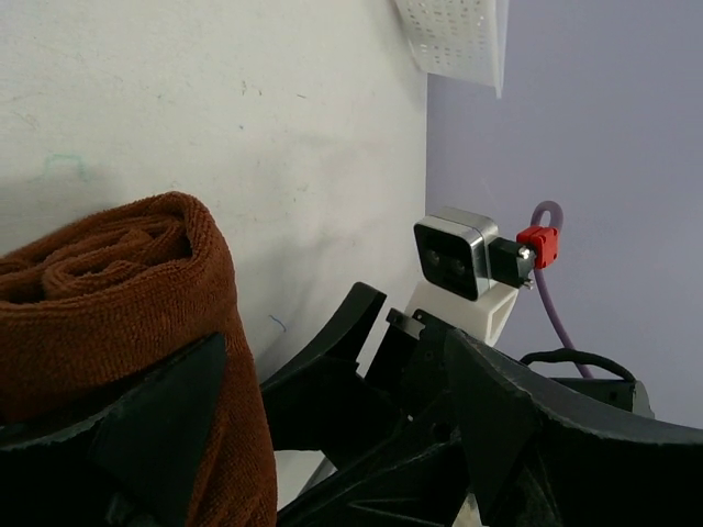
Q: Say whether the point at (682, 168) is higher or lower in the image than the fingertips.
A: In the image, the point at (682, 168) appears higher than the fingertips.
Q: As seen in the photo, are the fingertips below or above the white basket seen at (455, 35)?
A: In the photo, the fingertips are below the white basket seen at (455, 35).
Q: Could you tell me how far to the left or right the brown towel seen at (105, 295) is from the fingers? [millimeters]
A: It's 48 mm to the left.
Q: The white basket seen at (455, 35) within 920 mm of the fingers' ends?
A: yes
